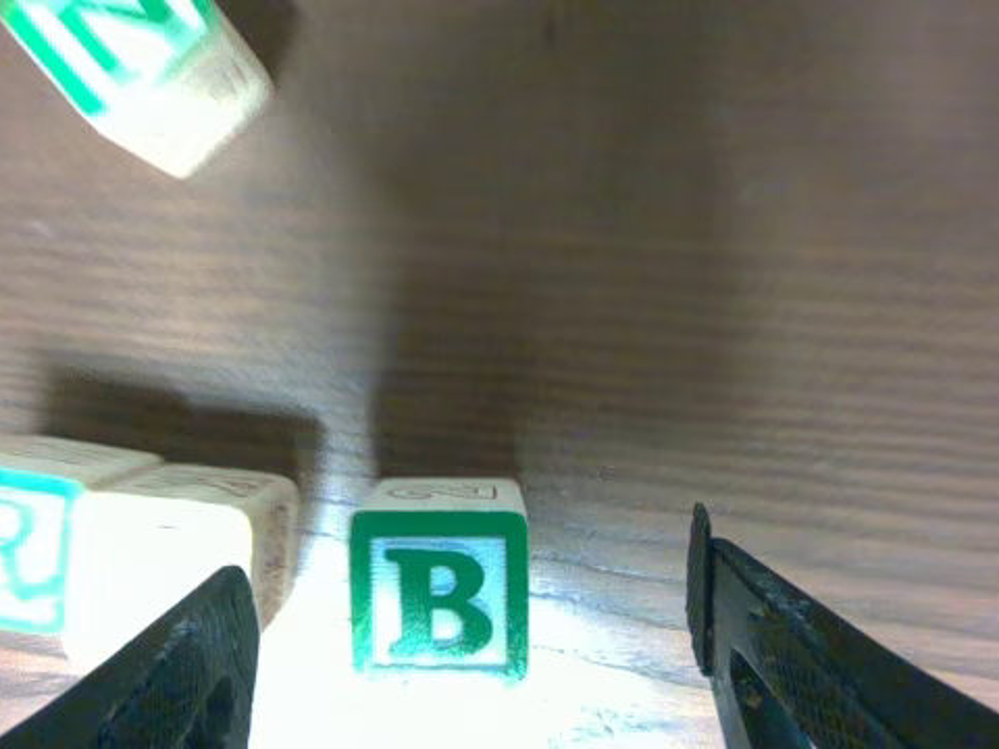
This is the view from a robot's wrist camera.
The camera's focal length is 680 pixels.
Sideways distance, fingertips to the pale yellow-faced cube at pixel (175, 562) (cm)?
Left 4.8 cm.
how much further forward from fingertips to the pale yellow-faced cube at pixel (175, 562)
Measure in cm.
About 1.8 cm.
